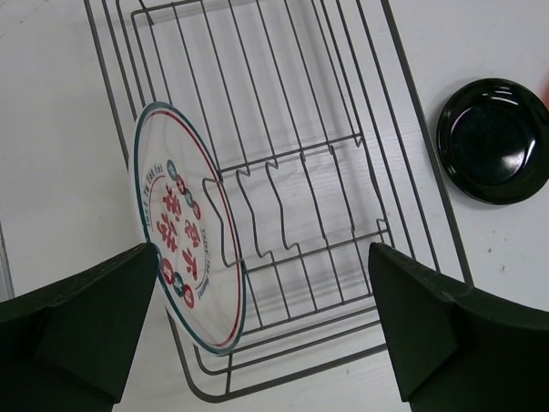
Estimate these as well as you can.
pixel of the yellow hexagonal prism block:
No yellow hexagonal prism block in view.
the surface at (x=502, y=381) camera distance (centimetres):
6
the surface at (x=528, y=170) z distance from camera (centimetres):
42
true distance the surface at (x=283, y=378) to the glossy black plate at (x=496, y=139) (centimetres):
37
